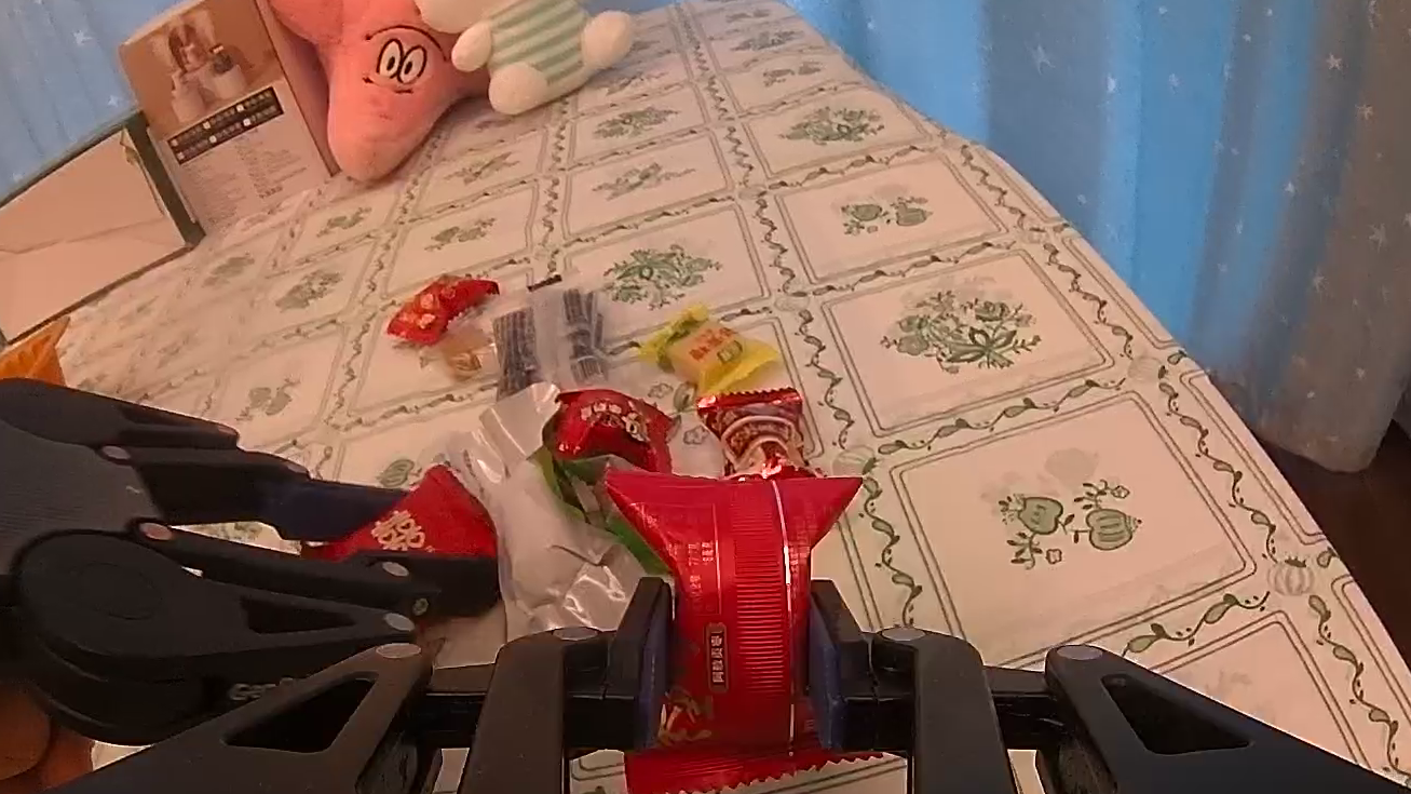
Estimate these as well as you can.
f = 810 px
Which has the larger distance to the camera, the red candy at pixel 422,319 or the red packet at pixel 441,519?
Of the red candy at pixel 422,319 and the red packet at pixel 441,519, the more remote from the camera is the red candy.
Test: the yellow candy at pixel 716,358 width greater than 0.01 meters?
Yes.
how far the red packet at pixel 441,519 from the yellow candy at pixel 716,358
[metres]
Going straight from the red packet at pixel 441,519 to the yellow candy at pixel 716,358 covers 0.108 meters.
